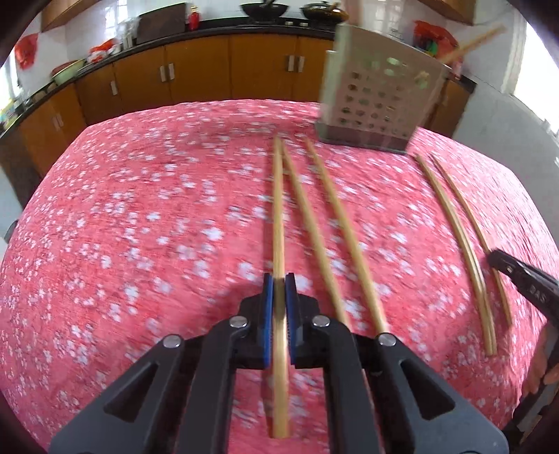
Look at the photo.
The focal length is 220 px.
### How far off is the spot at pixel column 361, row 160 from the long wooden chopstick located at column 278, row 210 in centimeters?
~12.5 cm

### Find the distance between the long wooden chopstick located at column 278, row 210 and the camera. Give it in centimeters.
~16.1 cm

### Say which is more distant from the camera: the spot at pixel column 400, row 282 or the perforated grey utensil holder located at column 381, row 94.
the perforated grey utensil holder located at column 381, row 94

